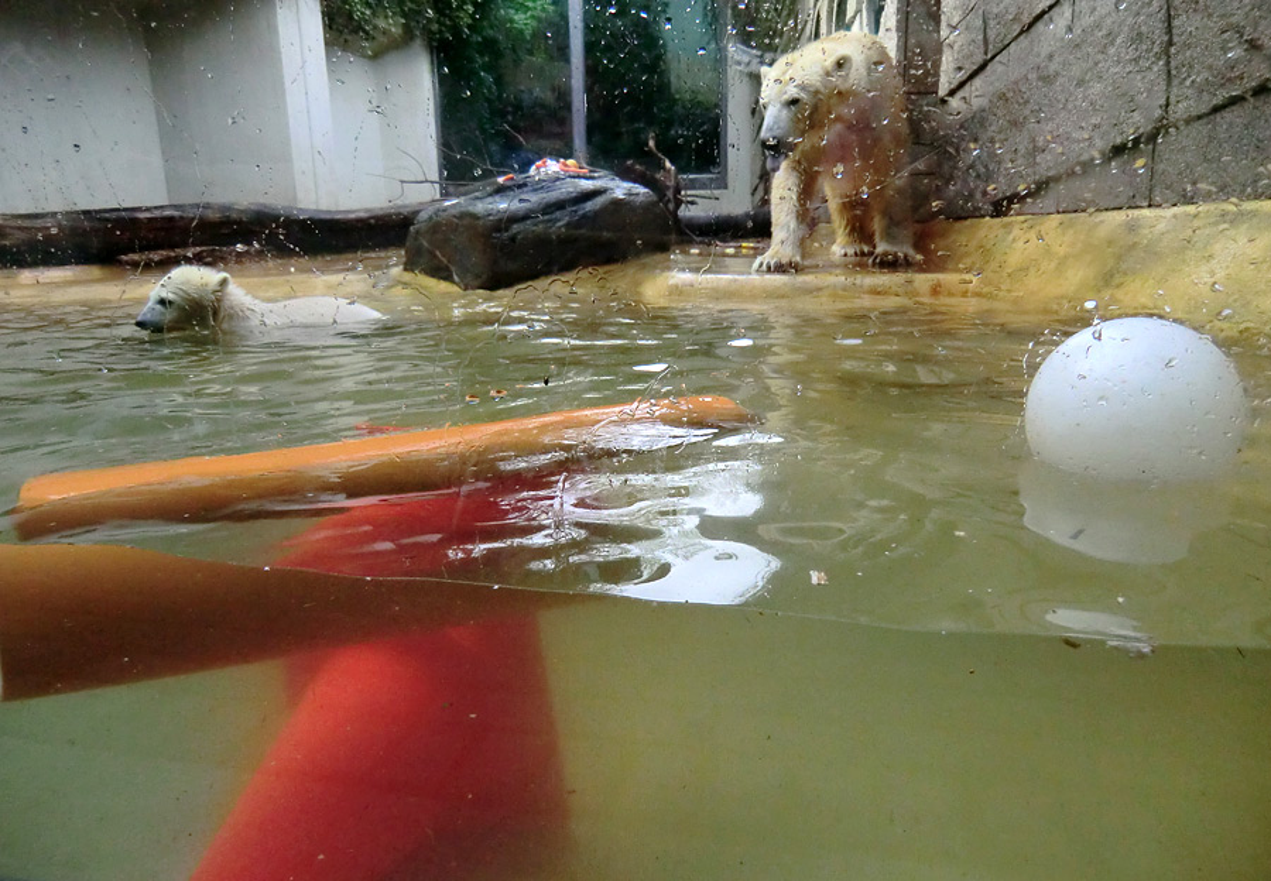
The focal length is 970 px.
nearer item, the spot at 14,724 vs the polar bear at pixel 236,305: the spot at 14,724
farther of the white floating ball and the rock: the rock
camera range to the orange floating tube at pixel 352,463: 5.9 ft
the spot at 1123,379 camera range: 5.5 ft
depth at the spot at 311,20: 12.9 ft
